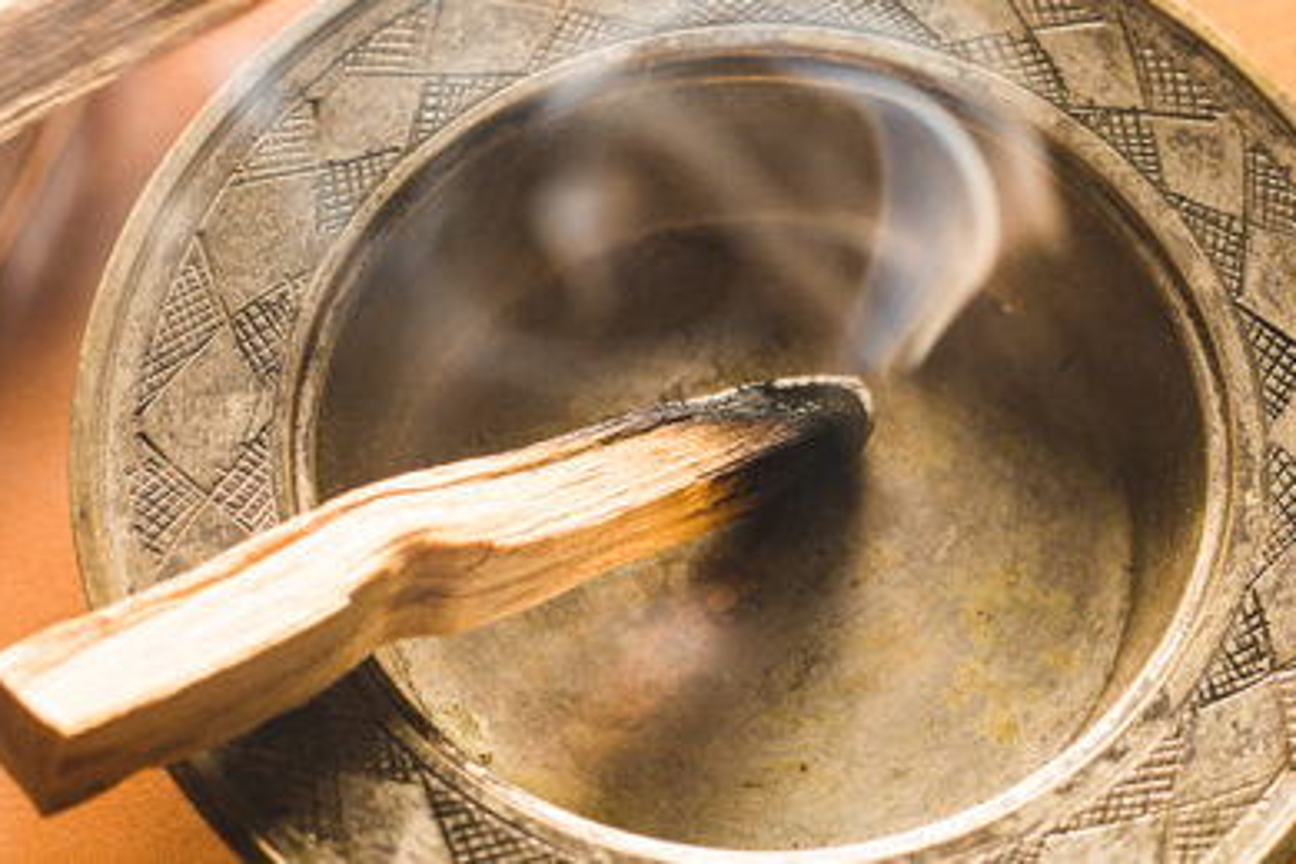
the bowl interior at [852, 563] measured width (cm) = 9.6
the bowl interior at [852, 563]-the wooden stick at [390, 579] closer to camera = wooden stick
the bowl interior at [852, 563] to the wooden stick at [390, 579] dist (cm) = 7.9
